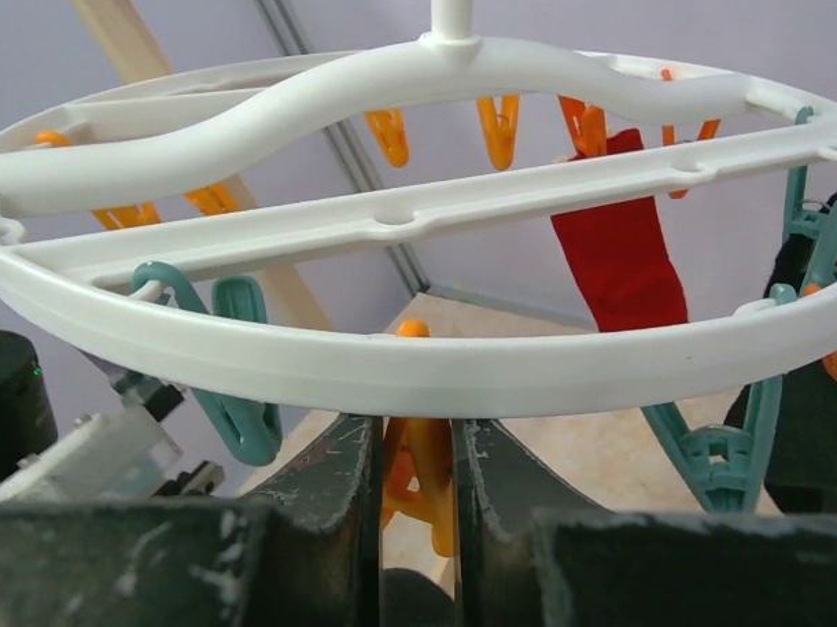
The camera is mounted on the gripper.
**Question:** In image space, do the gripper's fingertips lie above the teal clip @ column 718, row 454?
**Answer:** Yes.

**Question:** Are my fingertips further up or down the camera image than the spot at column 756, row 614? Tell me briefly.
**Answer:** The fingertips are further up in the camera image.

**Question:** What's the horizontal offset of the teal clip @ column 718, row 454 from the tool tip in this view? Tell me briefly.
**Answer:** 7.7 centimetres right, approximately.

